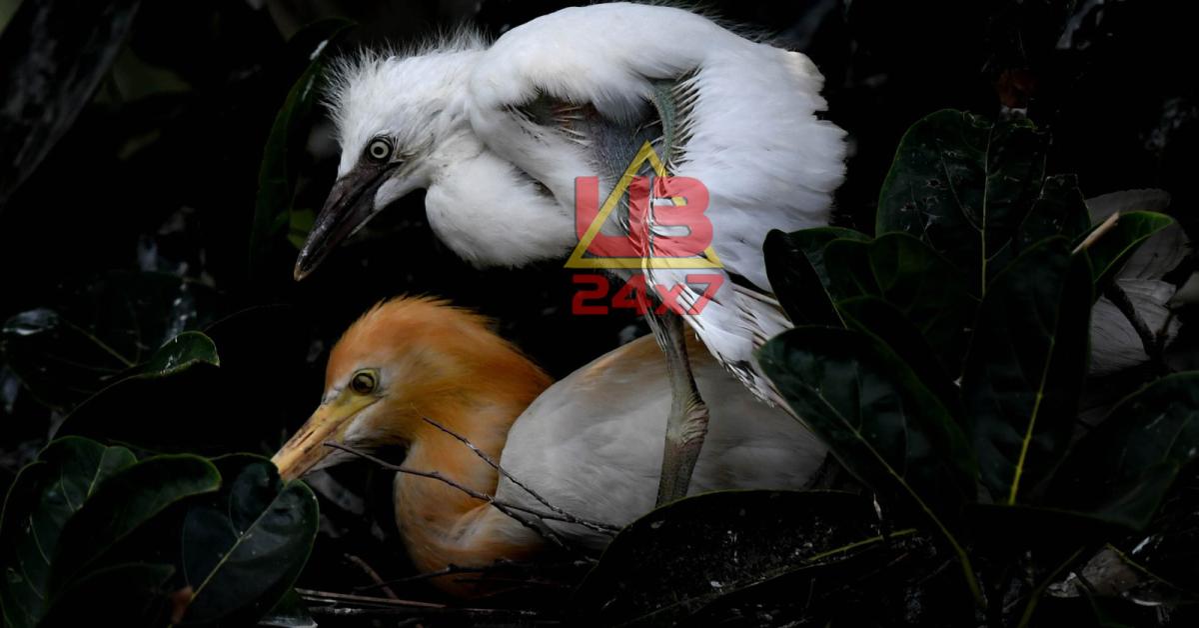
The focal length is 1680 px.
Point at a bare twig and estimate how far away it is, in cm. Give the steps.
Location: (475, 494)
Edges: (326, 441), (574, 549)
Size in pixels = √((574 - 326)² + (549 - 441)²) = 270 px
Actual size ≈ 17.8 cm
Depth = focal length · actual size / size in pixels = 1680 · 17.8 / 270 = 110.8 cm
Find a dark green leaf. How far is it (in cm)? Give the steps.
Location: (876, 420)
Edges: (785, 332), (977, 588)
Size in pixels = √((977 - 785)² + (588 - 332)²) = 320 px
Actual size ≈ 16.2 cm
Depth = focal length · actual size / size in pixels = 1680 · 16.2 / 320 = 85.0 cm
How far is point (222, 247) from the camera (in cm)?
127.7
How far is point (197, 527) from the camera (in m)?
0.905
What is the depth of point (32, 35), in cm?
121.3
